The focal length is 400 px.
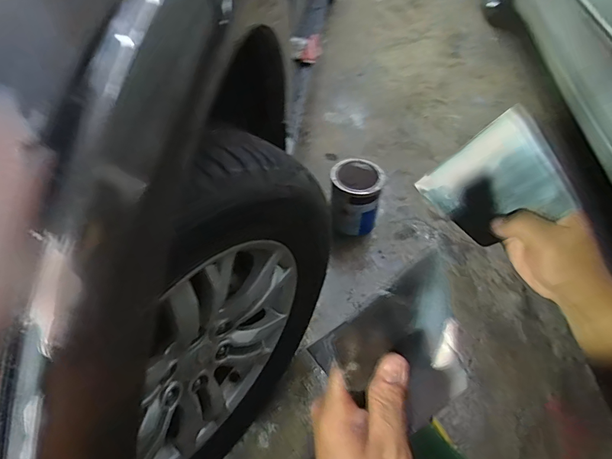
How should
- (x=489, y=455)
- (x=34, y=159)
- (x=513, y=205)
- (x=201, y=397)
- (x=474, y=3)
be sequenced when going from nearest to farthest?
(x=34, y=159)
(x=513, y=205)
(x=201, y=397)
(x=489, y=455)
(x=474, y=3)

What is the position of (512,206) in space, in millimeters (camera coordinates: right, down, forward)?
(191, -21, 370)

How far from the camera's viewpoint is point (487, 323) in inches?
44.87

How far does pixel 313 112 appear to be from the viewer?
1769 millimetres

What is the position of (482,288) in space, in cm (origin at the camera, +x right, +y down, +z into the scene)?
(54.3, 18.2, 123.8)

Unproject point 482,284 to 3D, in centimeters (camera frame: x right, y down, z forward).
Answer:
(54.2, 16.8, 123.3)

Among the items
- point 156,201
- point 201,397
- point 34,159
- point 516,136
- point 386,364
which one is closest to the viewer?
point 34,159

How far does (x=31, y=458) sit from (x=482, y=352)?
1.131 meters

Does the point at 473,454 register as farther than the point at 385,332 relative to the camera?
Yes

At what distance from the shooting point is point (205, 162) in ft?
1.577

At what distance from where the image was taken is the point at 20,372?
0.573 feet

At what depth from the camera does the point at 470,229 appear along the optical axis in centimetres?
42.4

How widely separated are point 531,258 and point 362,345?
0.196 metres

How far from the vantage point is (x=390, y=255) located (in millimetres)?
1327

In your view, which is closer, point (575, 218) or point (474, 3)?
point (575, 218)

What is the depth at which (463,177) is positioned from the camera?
39.1 cm

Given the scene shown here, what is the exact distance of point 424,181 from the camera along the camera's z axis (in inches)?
16.95

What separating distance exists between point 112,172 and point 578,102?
173.1 cm

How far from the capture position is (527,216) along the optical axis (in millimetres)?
353

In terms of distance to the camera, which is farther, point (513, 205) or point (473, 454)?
point (473, 454)

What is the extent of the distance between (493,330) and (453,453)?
71.7 cm

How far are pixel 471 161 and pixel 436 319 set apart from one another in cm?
16.5

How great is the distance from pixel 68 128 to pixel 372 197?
41.53 inches
